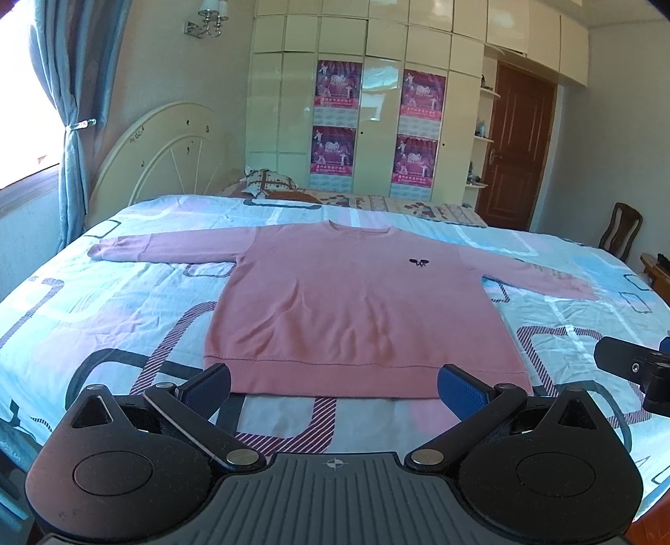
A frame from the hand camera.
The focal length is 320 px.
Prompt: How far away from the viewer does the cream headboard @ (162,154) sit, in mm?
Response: I'd estimate 1305mm.

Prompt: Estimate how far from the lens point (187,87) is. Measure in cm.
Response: 147.1cm or so.

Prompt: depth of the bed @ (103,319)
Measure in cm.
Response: 41.7cm.

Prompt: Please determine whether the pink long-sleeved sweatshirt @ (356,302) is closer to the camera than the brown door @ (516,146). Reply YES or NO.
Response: YES

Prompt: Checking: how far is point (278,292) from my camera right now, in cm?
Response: I'd say 53.7cm.

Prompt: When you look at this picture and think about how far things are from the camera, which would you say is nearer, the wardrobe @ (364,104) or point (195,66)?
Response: The closer one is point (195,66).

